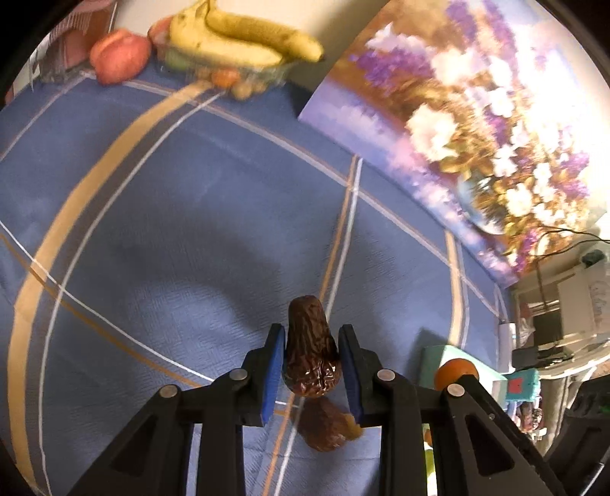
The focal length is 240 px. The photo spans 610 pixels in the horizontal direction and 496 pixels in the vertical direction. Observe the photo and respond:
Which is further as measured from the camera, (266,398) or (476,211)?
(476,211)

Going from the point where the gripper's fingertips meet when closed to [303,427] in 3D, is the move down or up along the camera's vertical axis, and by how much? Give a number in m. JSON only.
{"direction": "down", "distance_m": 0.084}

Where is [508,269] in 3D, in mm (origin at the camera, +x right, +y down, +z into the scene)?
(453, 4, 386)

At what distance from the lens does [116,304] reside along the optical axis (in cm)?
11.7

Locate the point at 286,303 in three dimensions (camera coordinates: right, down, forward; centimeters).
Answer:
(-1.7, 2.7, 17.7)

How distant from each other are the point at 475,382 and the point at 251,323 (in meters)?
0.165

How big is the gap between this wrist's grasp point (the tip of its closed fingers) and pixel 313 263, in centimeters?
7.9

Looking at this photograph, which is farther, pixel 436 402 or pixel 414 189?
pixel 414 189

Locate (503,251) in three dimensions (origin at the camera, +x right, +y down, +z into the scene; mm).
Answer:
(394, -34, 353)

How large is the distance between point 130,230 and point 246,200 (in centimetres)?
9.8

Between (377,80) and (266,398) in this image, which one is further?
(377,80)

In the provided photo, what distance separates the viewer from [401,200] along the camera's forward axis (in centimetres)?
30.0

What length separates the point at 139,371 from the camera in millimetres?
113

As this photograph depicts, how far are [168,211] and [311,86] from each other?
30.4 centimetres

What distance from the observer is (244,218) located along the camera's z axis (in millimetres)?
181

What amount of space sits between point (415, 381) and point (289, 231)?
0.207m

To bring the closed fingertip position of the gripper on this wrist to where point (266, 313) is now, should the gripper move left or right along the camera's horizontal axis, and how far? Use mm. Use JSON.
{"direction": "left", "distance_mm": 31}

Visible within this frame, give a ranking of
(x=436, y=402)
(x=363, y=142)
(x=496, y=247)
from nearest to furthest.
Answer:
(x=436, y=402) → (x=363, y=142) → (x=496, y=247)

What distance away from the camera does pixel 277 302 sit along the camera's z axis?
175 mm

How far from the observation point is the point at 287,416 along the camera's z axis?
0.495ft

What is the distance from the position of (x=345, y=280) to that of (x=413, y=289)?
10.0 centimetres

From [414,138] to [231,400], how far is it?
1.057 ft

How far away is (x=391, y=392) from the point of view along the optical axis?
6.9 centimetres

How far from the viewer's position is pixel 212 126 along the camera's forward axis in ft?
0.628

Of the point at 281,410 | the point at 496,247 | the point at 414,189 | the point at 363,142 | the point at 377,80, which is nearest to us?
the point at 281,410

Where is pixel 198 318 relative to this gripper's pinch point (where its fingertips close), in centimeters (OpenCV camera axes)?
(-7.5, -0.1, 1.3)

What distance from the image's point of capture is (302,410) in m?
0.158
